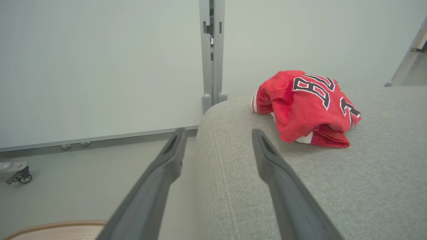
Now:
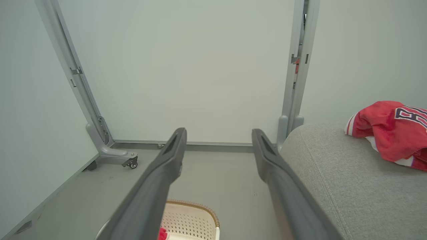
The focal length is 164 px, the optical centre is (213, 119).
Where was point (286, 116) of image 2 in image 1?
[209, 95]
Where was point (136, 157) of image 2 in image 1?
[26, 168]
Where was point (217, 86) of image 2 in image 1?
[120, 64]
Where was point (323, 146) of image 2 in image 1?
[228, 128]
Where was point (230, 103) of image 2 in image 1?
[142, 84]
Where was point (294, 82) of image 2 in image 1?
[211, 54]
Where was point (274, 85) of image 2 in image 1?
[190, 60]
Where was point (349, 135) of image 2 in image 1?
[255, 112]
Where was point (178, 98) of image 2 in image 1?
[69, 83]
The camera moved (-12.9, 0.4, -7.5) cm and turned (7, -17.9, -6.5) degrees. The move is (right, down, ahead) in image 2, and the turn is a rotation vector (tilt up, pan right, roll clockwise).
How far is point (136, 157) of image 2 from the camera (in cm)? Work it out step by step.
Same point in image 1: (26, 168)
Lens distortion: too large to triangulate
Estimated depth ~ 83.4 cm
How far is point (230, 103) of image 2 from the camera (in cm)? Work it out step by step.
Same point in image 1: (142, 84)
Lens distortion: small
Corrected for the turn = (142, 84) rotated by (-7, 17.9, 6.5) degrees = (201, 102)
Shift in x = 201 - 230 = -29 px
Pixels from centre = 201 - 213 = -12 px
Depth = (focal length * move right - pixels from centre * move ahead) / shift = (164 * (-12.9) - (-12) * (-7.5)) / (-29) = (-2115.6 - 90) / (-29) = -2205.6 / (-29) = 76.1 cm
